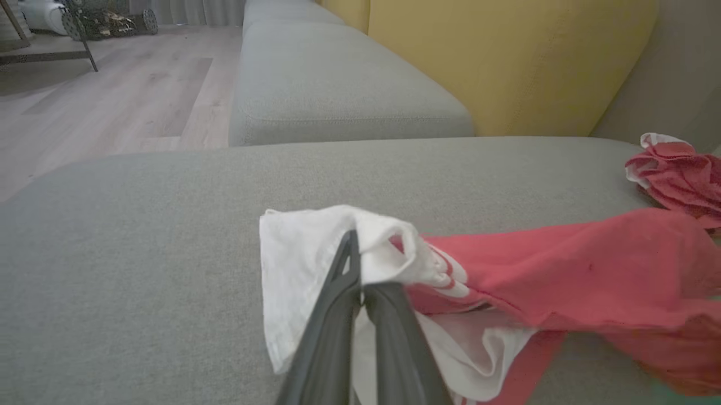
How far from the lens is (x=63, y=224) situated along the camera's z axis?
0.241m

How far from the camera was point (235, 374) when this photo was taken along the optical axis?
0.533 feet

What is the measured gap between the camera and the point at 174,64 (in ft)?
5.807

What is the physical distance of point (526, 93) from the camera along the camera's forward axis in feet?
1.968

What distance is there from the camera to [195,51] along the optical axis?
2.042 metres

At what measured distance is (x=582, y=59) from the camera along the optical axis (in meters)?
0.550

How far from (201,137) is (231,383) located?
3.842 feet

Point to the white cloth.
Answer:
[316, 247]

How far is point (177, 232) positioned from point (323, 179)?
0.494 ft

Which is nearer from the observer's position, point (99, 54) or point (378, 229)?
point (378, 229)

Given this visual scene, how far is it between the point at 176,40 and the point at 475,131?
108.01 inches

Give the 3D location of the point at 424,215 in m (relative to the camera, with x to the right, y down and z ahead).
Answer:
(0.065, 0.001, 0.278)

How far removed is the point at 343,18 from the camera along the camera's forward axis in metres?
1.715

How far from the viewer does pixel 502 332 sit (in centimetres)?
14.7

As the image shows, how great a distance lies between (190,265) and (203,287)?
2.6 centimetres

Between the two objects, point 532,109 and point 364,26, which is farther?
point 364,26

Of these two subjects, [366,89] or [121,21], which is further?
[121,21]

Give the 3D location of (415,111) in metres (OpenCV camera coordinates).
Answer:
(0.123, -0.233, 0.614)
